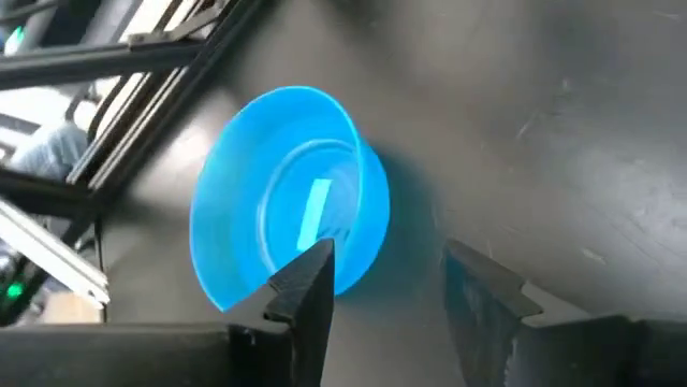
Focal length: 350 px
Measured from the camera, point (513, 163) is 0.172 metres away.
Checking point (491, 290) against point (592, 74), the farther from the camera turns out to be point (592, 74).
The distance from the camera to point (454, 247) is 0.096 metres.
